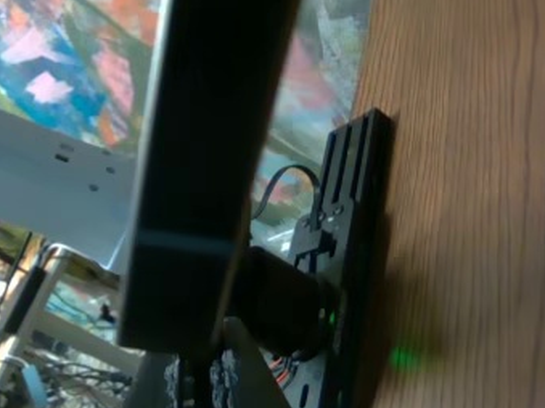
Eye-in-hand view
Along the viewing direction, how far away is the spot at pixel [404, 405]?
33.4 centimetres

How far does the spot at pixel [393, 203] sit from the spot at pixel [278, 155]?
80.1 centimetres

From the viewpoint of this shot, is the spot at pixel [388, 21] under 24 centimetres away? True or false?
False

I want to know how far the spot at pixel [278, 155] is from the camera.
122.6 centimetres

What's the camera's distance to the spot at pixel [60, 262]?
141.6 centimetres

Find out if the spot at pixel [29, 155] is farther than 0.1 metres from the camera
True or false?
True

